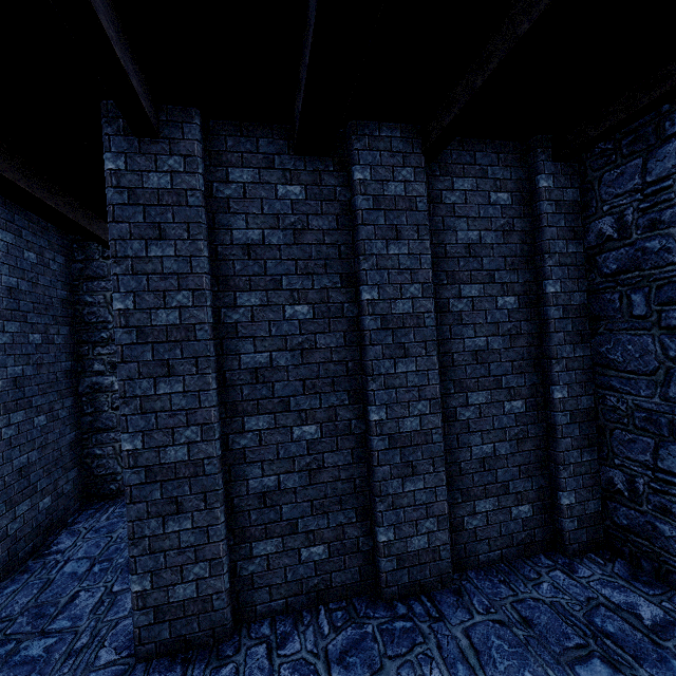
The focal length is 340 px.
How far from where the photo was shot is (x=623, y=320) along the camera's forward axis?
446cm

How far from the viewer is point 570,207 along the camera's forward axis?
4.88 m

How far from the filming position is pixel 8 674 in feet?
11.6

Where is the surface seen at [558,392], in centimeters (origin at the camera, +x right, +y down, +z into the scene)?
(311, 77, 477)

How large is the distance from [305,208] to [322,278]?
899mm

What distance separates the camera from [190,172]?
3783 mm

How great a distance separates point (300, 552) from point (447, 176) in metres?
5.29

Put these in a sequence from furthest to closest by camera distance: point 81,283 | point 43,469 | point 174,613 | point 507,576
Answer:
point 81,283
point 43,469
point 507,576
point 174,613

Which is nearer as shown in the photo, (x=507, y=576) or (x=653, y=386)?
(x=653, y=386)

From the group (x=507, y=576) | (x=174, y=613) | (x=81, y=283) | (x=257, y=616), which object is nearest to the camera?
(x=174, y=613)

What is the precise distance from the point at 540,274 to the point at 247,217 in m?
4.13

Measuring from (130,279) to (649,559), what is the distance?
715 cm

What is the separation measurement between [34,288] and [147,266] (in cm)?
436

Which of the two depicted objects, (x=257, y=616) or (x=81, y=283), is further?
(x=81, y=283)

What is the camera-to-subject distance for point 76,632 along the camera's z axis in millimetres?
4039

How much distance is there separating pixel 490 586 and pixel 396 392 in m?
2.78

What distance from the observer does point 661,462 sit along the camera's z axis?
13.5 ft

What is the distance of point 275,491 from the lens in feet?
13.5

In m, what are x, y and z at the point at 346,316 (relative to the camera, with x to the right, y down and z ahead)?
(0.12, -0.28, 4.34)

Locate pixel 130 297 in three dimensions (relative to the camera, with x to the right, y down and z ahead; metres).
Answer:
(-2.23, -0.44, 3.63)

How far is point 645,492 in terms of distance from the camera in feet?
14.2

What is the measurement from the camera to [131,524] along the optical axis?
3.59 metres

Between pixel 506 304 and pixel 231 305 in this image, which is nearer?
pixel 231 305
